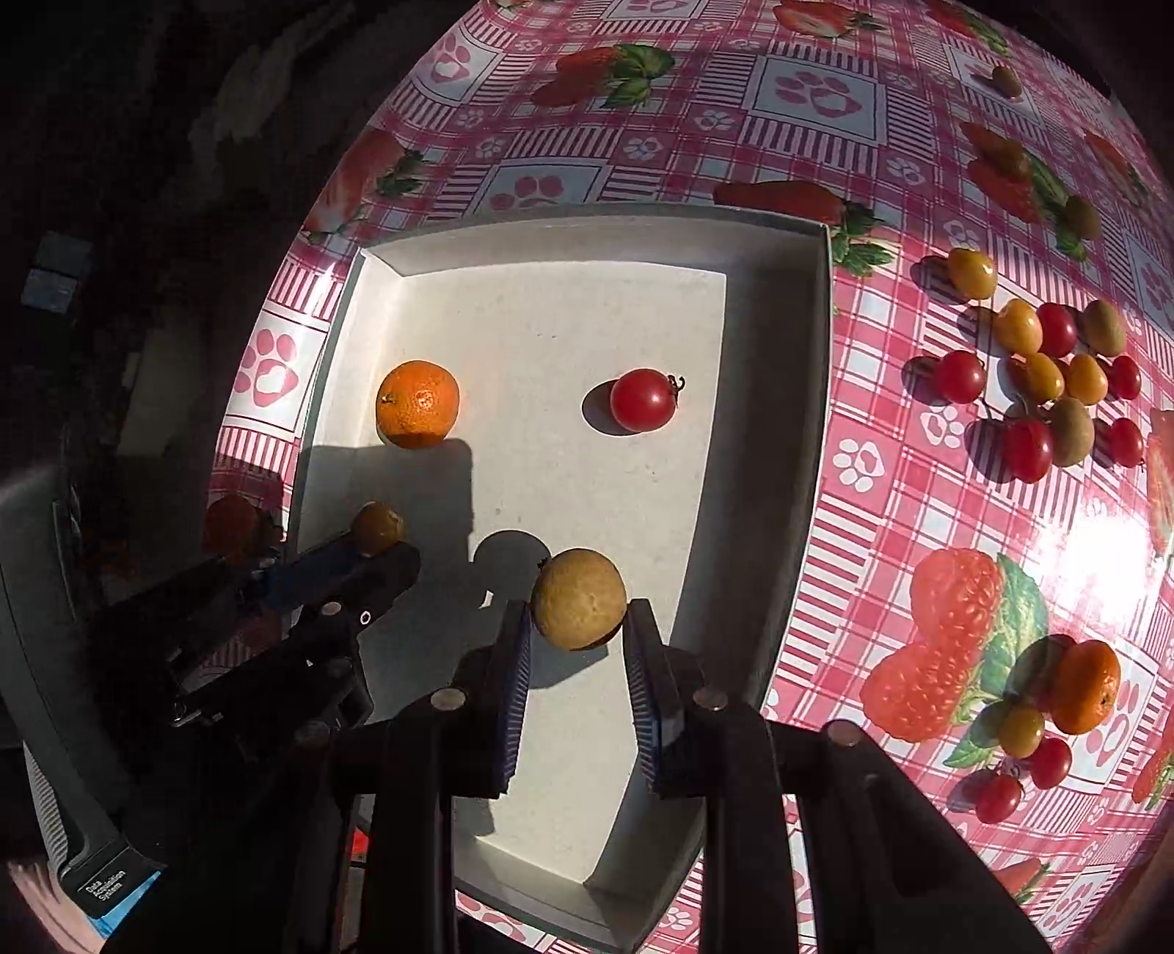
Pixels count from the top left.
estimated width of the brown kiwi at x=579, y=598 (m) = 0.024
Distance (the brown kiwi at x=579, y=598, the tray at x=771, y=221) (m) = 0.133
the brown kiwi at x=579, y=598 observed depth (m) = 0.110
